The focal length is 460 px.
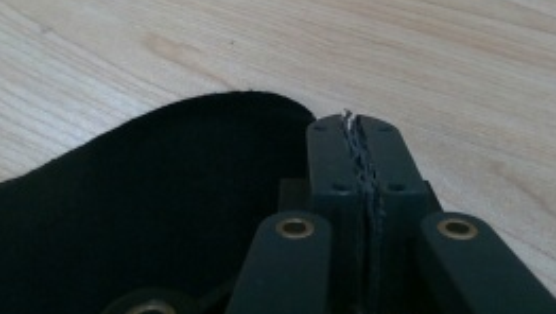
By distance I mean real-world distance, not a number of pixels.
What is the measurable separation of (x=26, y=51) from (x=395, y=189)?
0.449ft

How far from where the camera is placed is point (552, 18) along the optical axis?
144 millimetres

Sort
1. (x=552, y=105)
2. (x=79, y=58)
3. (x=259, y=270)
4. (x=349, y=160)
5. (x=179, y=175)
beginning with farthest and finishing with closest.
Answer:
1. (x=79, y=58)
2. (x=552, y=105)
3. (x=179, y=175)
4. (x=349, y=160)
5. (x=259, y=270)

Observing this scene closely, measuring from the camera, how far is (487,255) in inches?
2.46

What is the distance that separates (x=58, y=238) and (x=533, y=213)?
11.7cm

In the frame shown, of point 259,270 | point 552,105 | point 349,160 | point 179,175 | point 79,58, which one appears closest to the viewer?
point 259,270

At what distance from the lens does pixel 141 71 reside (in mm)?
150

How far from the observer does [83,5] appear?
0.533 feet

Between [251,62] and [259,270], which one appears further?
[251,62]

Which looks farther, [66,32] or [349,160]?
[66,32]

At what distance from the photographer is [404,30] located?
0.147 meters

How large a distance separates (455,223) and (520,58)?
0.311 feet

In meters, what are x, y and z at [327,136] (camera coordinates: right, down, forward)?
(0.010, -0.004, 0.091)

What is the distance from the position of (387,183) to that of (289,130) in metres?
0.042

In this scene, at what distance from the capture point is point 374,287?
77 mm

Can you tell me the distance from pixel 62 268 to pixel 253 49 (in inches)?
3.34

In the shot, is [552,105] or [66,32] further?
[66,32]

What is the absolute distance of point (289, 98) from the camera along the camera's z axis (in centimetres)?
14.1

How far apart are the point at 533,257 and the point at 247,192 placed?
0.252 ft

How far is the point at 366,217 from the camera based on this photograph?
78mm

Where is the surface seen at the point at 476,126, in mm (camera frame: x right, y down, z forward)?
(59, -9, 132)

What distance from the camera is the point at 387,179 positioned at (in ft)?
0.256

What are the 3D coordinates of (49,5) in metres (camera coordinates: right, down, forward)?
(-0.080, -0.054, 0.164)
